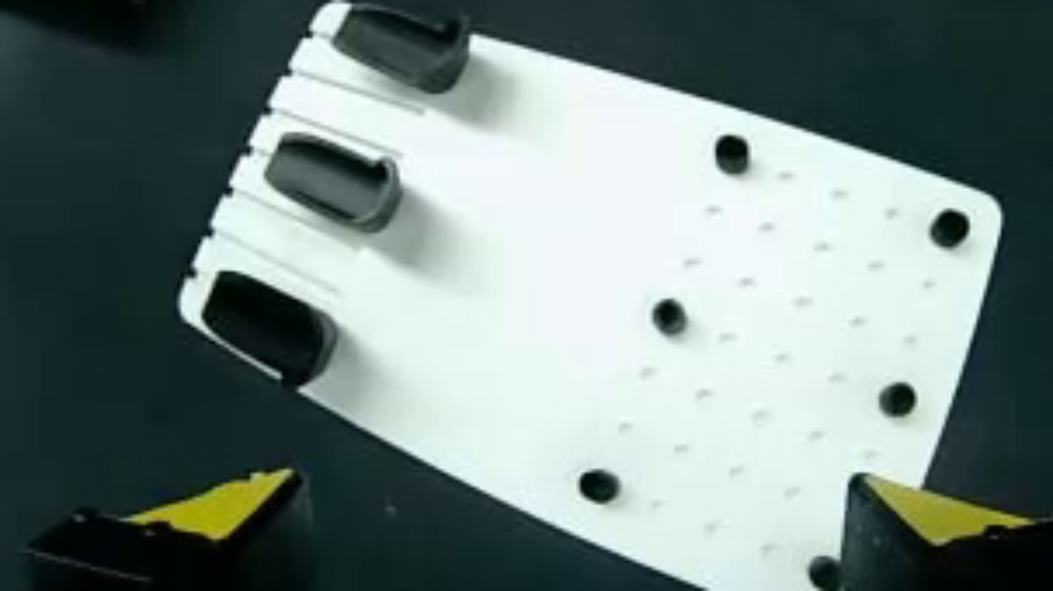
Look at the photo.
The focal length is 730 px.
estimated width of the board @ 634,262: 0.160 meters
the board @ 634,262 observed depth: 0.252 meters
